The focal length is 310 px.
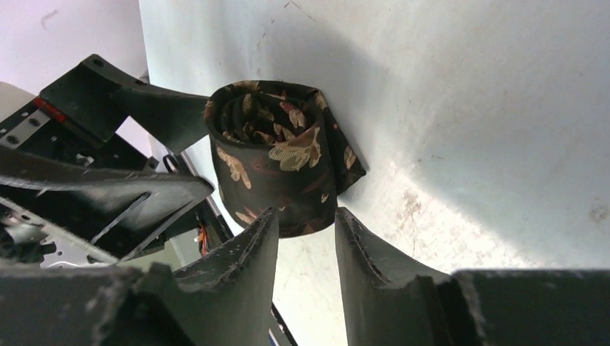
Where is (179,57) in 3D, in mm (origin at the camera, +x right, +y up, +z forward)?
(-155, 142, 387)

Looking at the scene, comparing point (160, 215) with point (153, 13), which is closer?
point (160, 215)

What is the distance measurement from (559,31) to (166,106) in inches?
9.72

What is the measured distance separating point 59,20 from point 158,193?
0.493m

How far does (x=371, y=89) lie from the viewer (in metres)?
0.154

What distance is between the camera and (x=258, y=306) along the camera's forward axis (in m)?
0.100

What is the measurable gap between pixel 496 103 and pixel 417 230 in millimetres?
73

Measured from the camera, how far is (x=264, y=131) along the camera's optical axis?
7.82 inches

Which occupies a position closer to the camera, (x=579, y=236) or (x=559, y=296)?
(x=559, y=296)

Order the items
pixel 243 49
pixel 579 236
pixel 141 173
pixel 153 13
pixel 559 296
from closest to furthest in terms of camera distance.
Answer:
pixel 559 296 → pixel 579 236 → pixel 141 173 → pixel 243 49 → pixel 153 13

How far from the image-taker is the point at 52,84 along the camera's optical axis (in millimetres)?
219

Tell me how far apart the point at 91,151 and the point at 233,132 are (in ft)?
0.427

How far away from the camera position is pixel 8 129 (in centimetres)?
19.6

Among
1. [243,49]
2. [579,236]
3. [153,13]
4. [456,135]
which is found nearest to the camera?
[579,236]

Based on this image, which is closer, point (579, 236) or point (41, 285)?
point (41, 285)

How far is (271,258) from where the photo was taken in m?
0.129

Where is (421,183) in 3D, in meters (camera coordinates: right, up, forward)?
(0.055, -0.005, 0.147)

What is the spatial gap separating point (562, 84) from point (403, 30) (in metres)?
0.062

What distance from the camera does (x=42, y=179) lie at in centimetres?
16.4

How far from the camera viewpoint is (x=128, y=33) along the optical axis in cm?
55.7

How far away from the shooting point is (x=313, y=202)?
0.572 ft

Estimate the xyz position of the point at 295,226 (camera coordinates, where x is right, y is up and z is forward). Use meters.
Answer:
(-0.006, -0.031, 0.181)
